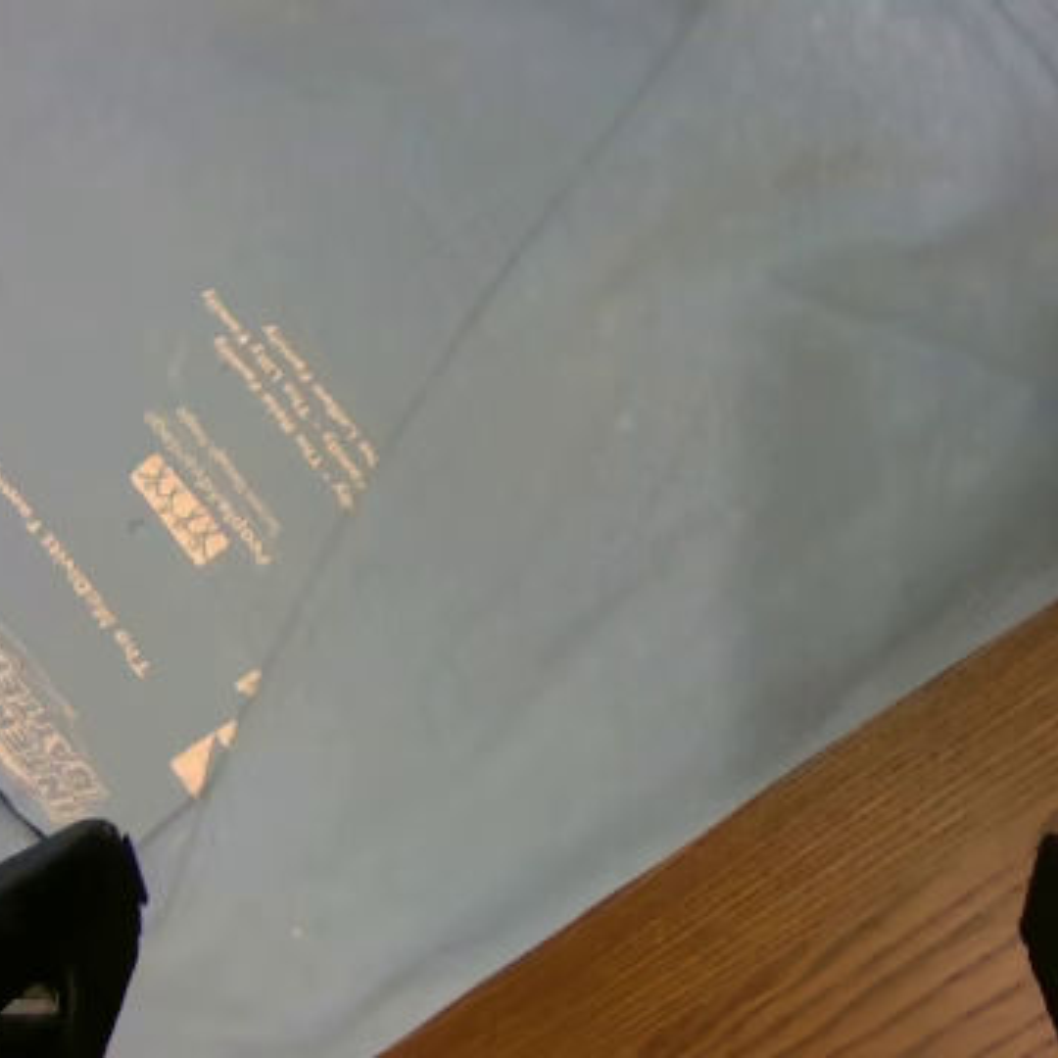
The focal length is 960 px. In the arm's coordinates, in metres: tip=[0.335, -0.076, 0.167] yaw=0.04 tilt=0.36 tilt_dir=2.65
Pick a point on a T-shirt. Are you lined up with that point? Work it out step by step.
T-shirt: at (424, 398)
Going straight down, the gripper lands at: (788, 503)
Gap right in the picture ≈ -0.109 m
Gap up in the picture ≈ 0.024 m
Picture right, in the arm's axes = (cos(yaw), sin(yaw)) = (cos(0.04), sin(0.04)) = (0.999, 0.040)
Picture up, in the arm's axes = (-sin(yaw), cos(yaw)) = (-0.040, 0.999)
Move = gap right × picture right + gap up × picture up = -0.109 × (0.999, 0.040) + 0.024 × (-0.040, 0.999) = (-0.110, 0.020) m
New position = tip + move = (0.335, -0.076) + (-0.110, 0.020) = (0.225, -0.056) m
Distance to move = √((-0.110)² + 0.020²) = 0.112 m
Lined up (within 0.02 m)? 0.112 ≥ 0.02, so no
